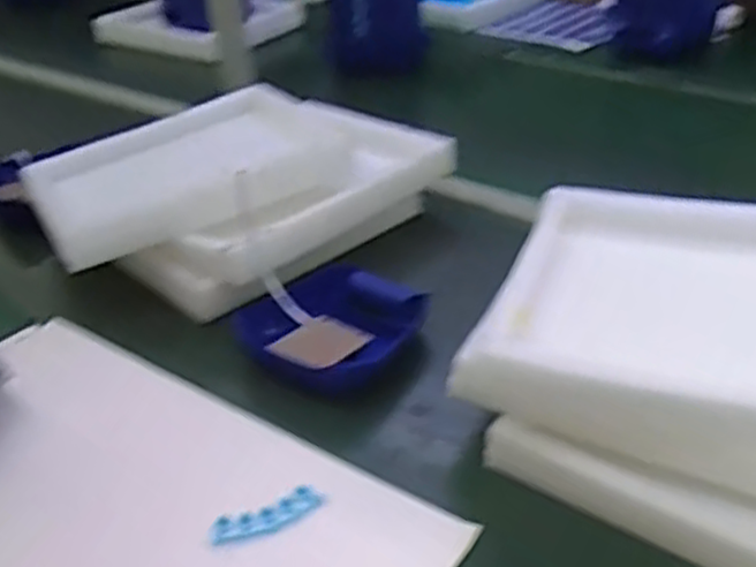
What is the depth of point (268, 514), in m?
0.683
